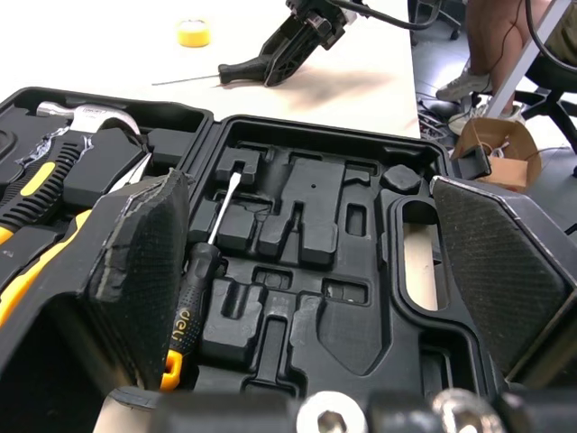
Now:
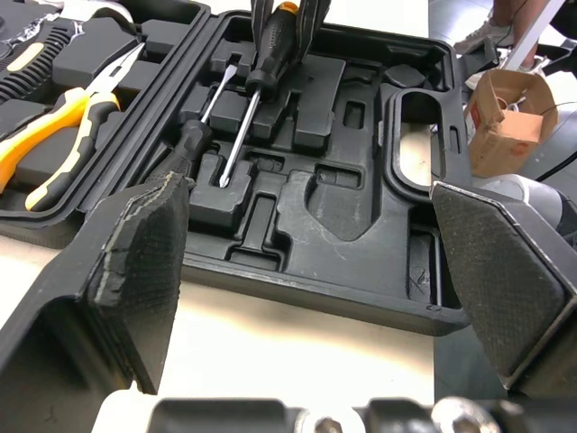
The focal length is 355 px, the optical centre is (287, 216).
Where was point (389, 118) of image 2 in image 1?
[391, 230]
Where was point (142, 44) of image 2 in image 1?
[149, 156]
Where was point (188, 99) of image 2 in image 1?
[196, 216]
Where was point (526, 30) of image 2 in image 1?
[504, 80]
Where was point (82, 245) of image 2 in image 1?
on the gripper
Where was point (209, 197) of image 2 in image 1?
[222, 331]
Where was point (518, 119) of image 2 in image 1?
[504, 165]
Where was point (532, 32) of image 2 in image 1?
[509, 83]
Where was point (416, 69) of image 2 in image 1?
[412, 170]
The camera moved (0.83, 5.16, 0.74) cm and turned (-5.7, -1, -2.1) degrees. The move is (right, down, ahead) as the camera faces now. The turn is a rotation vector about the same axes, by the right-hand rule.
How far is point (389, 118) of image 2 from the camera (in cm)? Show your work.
Same point in image 1: (391, 230)
Lens distortion: small
With the camera's turn undone = (391, 230) rotated by (5.7, 1, 2.1) degrees = (398, 199)
Disparity in y = 199 − 118 = 81 px
Pixels from centre = 199 − 216 = -17 px
Depth = (focal length × move down − pixels from centre × move ahead) ÷ disparity = (355 × 5.16 − (-17) × 0.74) ÷ 81 = (1831.8 − (-12.58)) ÷ 81 = 1844.38 ÷ 81 = 22.8 cm
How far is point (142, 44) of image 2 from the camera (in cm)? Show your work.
Same point in image 1: (149, 156)
Lens distortion: small
With the camera's turn undone = (149, 156) rotated by (5.7, 1, 2.1) degrees = (156, 114)
Disparity in y = 114 − 44 = 70 px
Pixels from centre = 114 − 216 = -102 px
Depth = (focal length × move down − pixels from centre × move ahead) ÷ disparity = (355 × 5.16 − (-102) × 0.74) ÷ 70 = (1831.8 − (-75.48)) ÷ 70 = 1907.28 ÷ 70 = 27.2 cm
